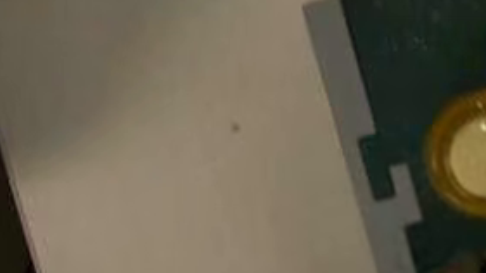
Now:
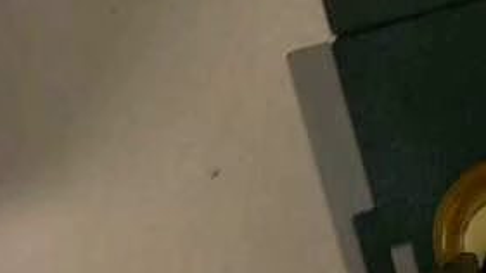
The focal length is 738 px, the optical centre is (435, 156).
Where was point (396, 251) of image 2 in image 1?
[394, 169]
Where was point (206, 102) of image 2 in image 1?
[227, 66]
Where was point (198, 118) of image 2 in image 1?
[220, 80]
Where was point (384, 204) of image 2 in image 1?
[384, 130]
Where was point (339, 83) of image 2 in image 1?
[346, 30]
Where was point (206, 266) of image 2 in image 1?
[228, 212]
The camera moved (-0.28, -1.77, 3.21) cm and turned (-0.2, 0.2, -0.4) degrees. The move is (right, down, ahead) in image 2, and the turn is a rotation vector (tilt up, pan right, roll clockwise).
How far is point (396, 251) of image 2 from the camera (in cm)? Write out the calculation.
Match in image 1: (394, 169)
Lens distortion: small
With the camera's turn undone = (394, 169) rotated by (0.2, -0.2, 0.4) degrees = (391, 166)
Parallax in y = 166 - 251 = -85 px
Pixels from centre = 166 - 156 = 10 px
Depth = (focal length * move down - pixels from centre * move ahead) / parallax = (738 * (-1.77) - 10 * 3.21) / (-85) = (-1306.26 - 32.1) / (-85) = -1338.36 / (-85) = 15.7 cm
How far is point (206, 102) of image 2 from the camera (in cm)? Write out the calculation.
Match in image 1: (227, 66)
Lens distortion: small
With the camera's turn undone = (227, 66) rotated by (0.2, -0.2, 0.4) degrees = (225, 62)
Parallax in y = 62 - 102 = -40 px
Pixels from centre = 62 - 156 = -94 px
Depth = (focal length * move down - pixels from centre * move ahead) / parallax = (738 * (-1.77) - (-94) * 3.21) / (-40) = (-1306.26 - (-301.74)) / (-40) = -1004.52 / (-40) = 25.1 cm
